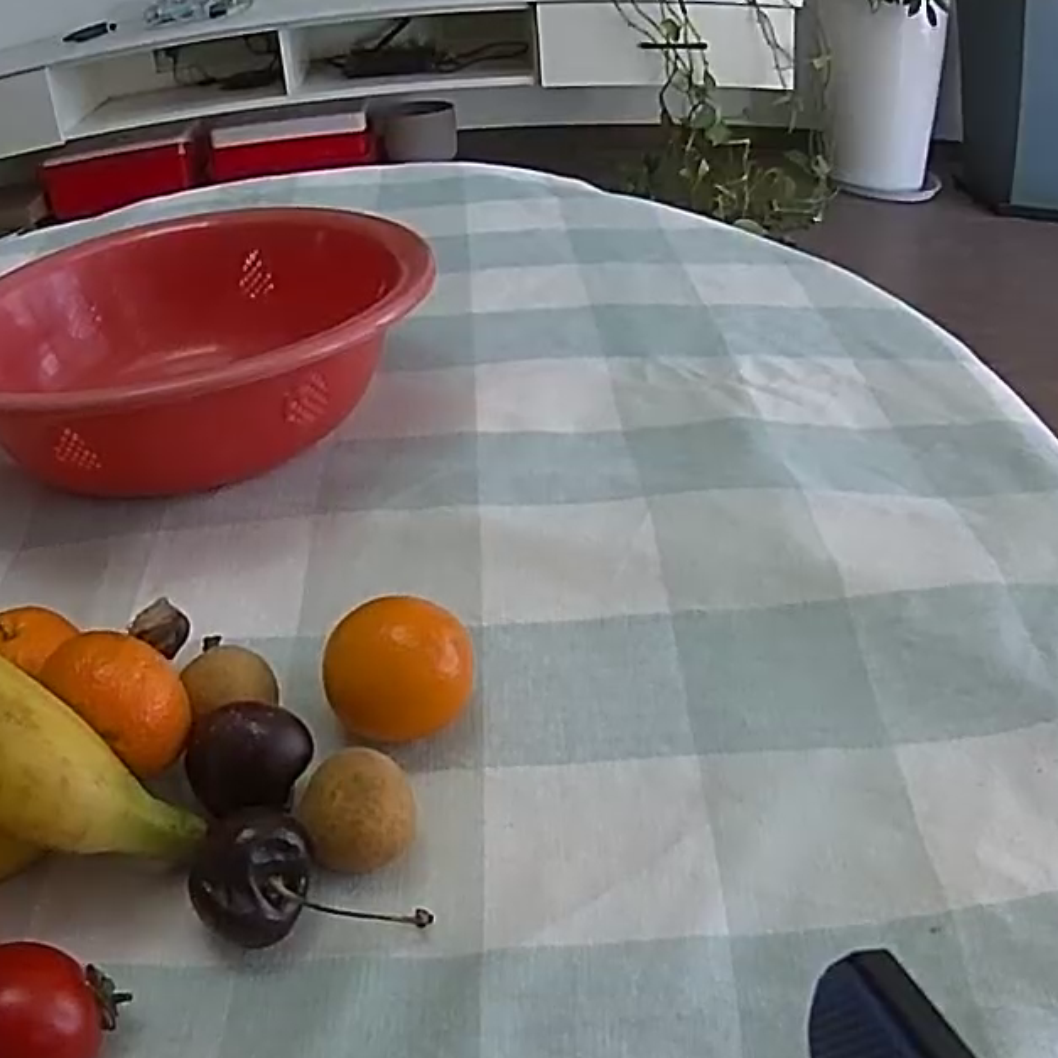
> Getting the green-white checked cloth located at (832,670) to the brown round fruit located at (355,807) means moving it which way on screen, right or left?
left
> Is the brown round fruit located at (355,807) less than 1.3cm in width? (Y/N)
N.
